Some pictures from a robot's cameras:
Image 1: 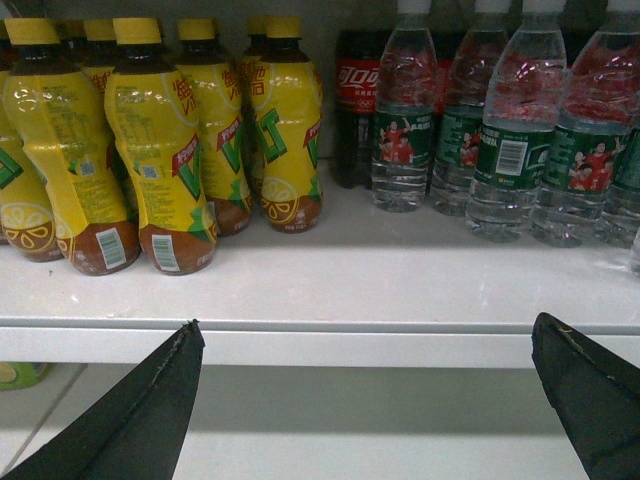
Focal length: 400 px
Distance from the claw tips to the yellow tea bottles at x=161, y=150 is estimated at 26.2 cm.
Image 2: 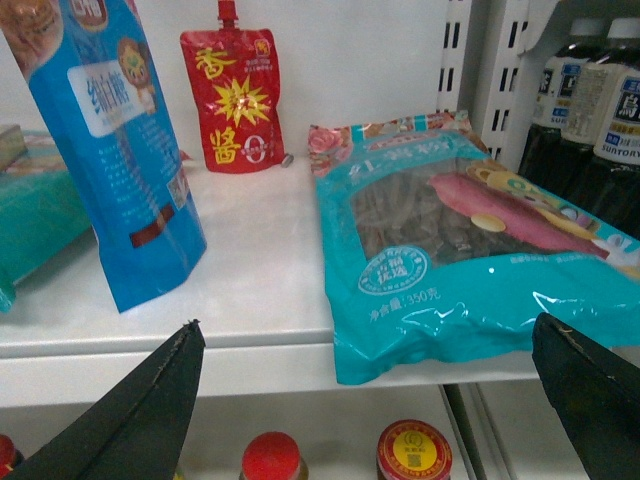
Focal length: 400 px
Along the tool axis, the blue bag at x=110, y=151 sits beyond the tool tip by 13.8 cm.
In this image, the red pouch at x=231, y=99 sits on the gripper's left.
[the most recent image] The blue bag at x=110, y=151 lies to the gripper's left.
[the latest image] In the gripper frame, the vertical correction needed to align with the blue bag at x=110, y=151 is 0.7 cm up.
